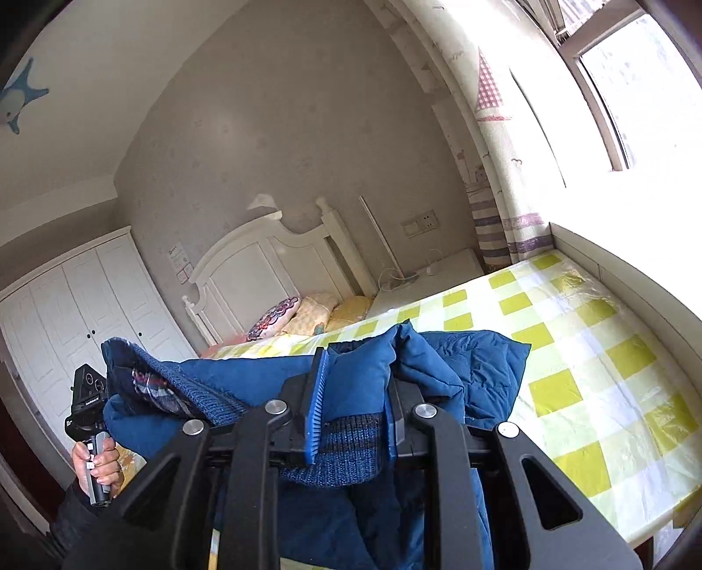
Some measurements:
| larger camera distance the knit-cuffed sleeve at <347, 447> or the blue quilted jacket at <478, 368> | the blue quilted jacket |
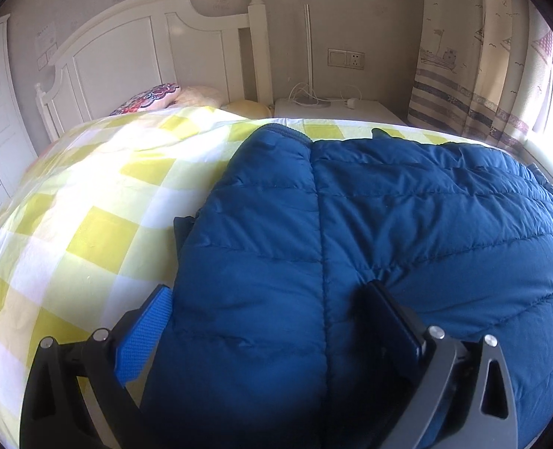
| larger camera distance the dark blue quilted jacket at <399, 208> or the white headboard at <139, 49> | the white headboard |
